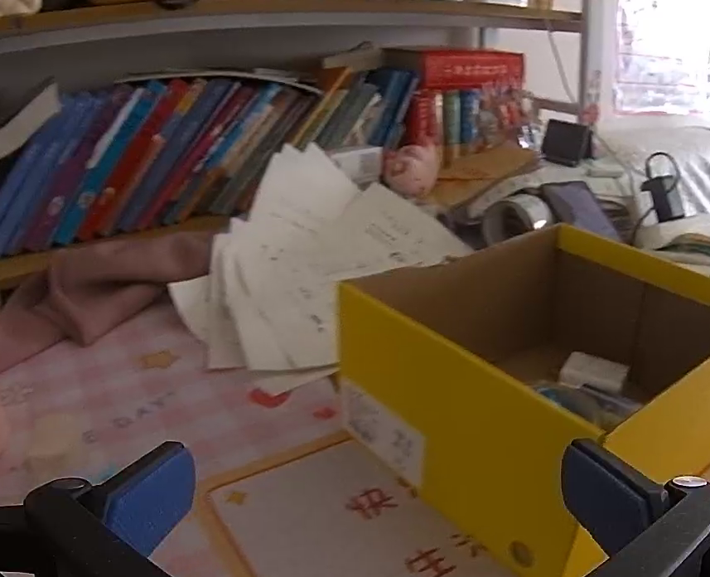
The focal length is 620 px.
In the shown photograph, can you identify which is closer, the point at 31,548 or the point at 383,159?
the point at 31,548

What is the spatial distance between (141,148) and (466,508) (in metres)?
0.60

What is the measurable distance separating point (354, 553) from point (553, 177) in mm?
624

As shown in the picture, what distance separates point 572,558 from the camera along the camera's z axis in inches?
11.10

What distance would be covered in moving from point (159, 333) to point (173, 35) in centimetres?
50.5

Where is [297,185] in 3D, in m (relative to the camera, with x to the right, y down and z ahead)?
(-0.071, -0.127, 0.755)

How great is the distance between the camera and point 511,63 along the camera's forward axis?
0.99 metres

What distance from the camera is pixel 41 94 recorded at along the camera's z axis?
61.6cm

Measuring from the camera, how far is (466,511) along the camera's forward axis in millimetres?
346

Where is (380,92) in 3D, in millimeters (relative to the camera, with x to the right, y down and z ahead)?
(37, -292, 892)

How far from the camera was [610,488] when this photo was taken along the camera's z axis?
107mm

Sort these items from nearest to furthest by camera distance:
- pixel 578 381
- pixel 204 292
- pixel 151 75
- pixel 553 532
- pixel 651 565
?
pixel 651 565 < pixel 553 532 < pixel 578 381 < pixel 204 292 < pixel 151 75

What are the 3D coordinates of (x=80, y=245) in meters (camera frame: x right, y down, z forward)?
(-0.349, -0.055, 0.734)

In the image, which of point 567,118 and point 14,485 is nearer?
point 14,485

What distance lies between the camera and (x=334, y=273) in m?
0.69

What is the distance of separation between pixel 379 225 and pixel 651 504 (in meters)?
0.70

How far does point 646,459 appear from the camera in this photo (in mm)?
292

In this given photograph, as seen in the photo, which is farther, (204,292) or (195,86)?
(195,86)

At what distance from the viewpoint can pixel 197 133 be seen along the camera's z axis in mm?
766

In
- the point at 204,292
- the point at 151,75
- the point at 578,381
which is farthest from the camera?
the point at 151,75

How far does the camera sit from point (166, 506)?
11.9 centimetres

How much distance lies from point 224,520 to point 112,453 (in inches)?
4.51

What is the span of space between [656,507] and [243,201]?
783 millimetres
